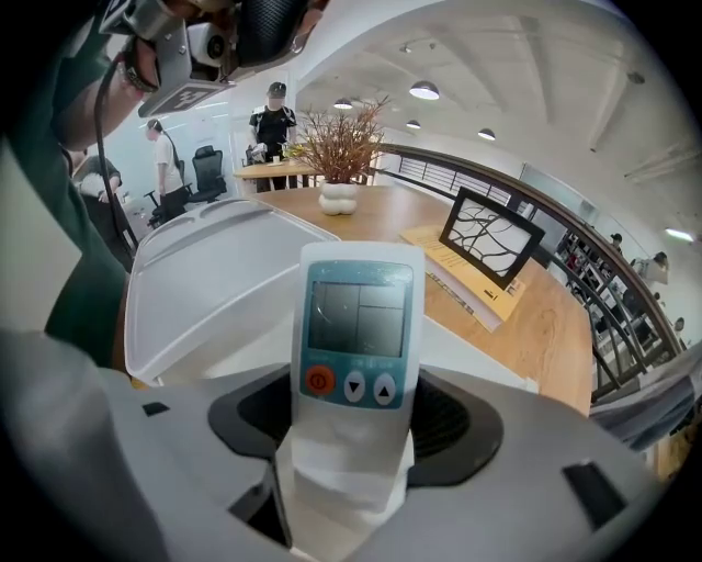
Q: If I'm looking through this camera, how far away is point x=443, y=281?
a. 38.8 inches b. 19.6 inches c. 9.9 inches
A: c.
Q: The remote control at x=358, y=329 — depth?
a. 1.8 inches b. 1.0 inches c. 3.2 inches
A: c.
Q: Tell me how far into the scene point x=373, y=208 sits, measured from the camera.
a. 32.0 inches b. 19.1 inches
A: b.
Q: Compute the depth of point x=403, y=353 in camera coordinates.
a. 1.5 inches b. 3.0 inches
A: b.
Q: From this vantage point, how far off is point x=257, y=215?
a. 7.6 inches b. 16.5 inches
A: a.
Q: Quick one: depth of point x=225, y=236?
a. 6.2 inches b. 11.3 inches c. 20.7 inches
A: a.
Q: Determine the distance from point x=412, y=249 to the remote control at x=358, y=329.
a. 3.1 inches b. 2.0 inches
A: b.
